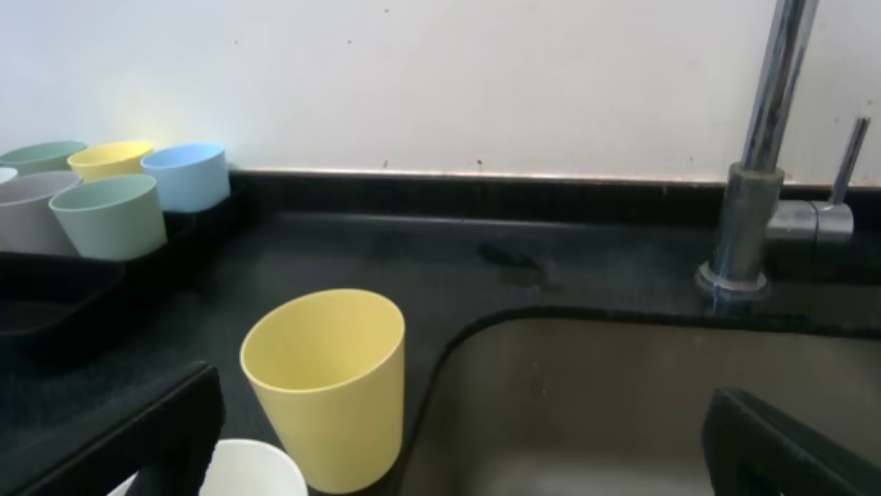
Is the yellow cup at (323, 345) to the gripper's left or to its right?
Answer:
left
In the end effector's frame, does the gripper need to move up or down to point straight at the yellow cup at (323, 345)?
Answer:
down
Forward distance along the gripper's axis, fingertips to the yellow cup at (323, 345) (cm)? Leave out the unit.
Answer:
14.1
